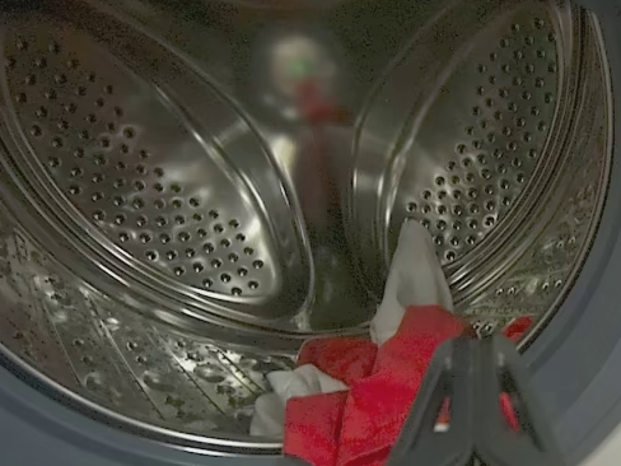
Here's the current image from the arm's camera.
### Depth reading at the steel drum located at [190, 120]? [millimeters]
around 543 millimeters

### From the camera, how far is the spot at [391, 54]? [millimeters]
around 511 millimeters

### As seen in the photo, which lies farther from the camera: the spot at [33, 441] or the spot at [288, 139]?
the spot at [288, 139]

